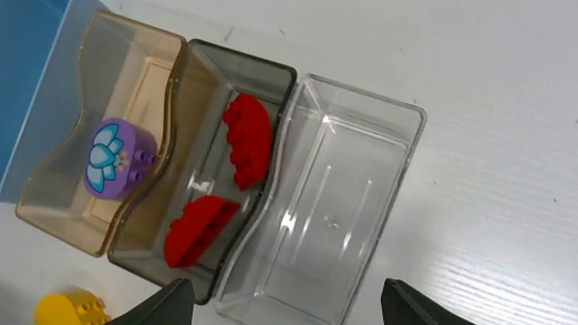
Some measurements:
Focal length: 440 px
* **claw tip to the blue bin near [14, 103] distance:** 13.6 inches
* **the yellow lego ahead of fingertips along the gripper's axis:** 3.4 inches
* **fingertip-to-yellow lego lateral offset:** left by 6.8 inches
